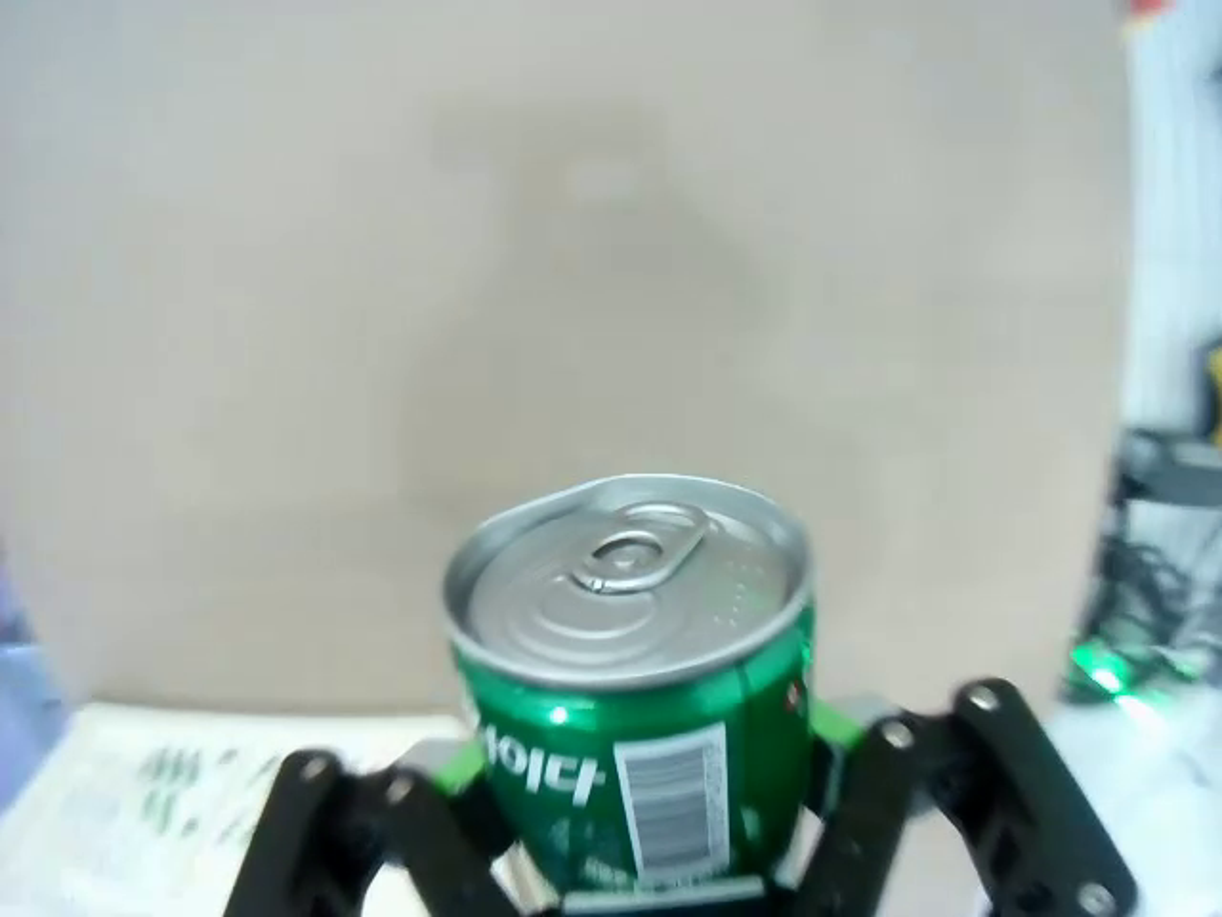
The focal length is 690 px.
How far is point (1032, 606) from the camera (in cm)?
31.5
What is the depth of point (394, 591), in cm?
29.2
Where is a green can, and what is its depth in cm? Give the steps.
Location: (634, 610)
Opposite edges: (470, 688), (808, 675)
Apparent size = sqrt((808 - 470)**2 + (688 - 675)**2) = 338 px
Physical size ~ 5.5 cm
Depth = focal length * physical size / apparent size = 690 * 5.5 / 338 = 11.2 cm
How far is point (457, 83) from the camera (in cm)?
21.8
